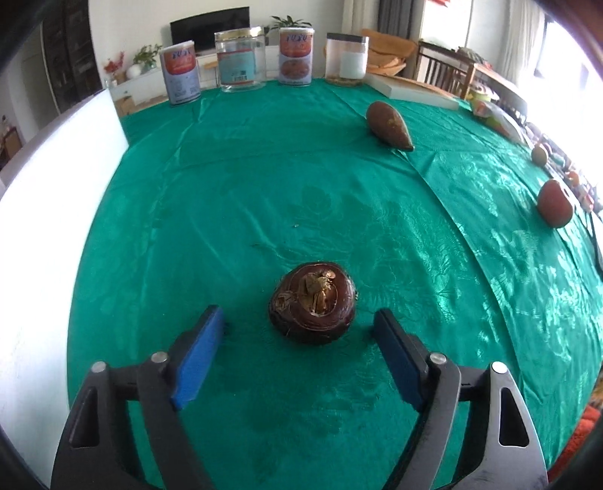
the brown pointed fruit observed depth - 0.210 meters
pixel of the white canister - (347, 56)
